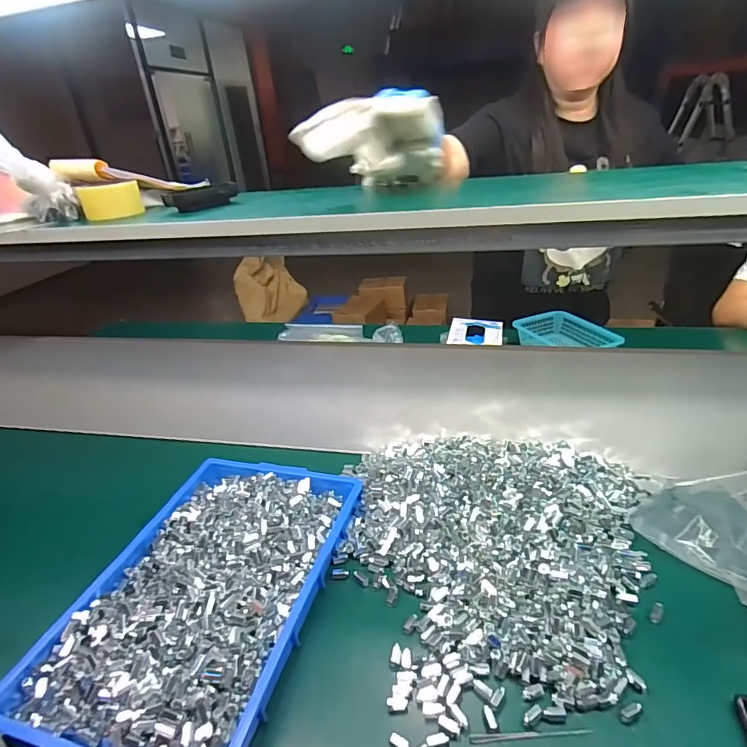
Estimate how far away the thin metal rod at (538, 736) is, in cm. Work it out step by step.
Opposite edges: (468, 739), (592, 732)
Real size ≈ 12.1 cm
Size in the image = √((592 − 468)² + (739 − 732)²) = 124 px
Focal length ≈ 470 px
Depth = focal length × real size / size in the image = 470 × 12.1 / 124 = 45.9 cm
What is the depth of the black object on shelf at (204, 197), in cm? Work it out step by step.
Opposite edges: (165, 205), (238, 191)
Real size ≈ 11.3 cm
Size in the image = √((238 − 165)² + (205 − 191)²) = 74 px
Depth = focal length × real size / size in the image = 470 × 11.3 / 74 = 71.8 cm
